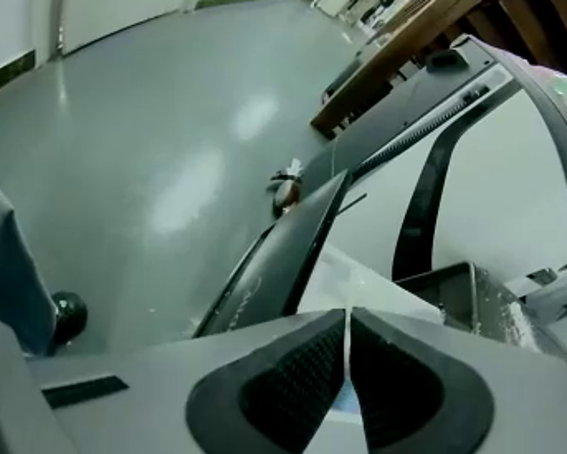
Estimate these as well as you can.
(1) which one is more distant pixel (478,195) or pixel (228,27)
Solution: Pixel (228,27)
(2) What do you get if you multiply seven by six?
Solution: Seven multiplied by six is forty-two.
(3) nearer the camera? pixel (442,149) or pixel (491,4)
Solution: Pixel (442,149)
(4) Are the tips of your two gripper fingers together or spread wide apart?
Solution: Close together
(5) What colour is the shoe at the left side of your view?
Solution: The shoe is black.
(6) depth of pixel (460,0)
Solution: 0.695m
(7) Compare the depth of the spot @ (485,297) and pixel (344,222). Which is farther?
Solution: Pixel (344,222)
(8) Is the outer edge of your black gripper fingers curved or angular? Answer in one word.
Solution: Curved
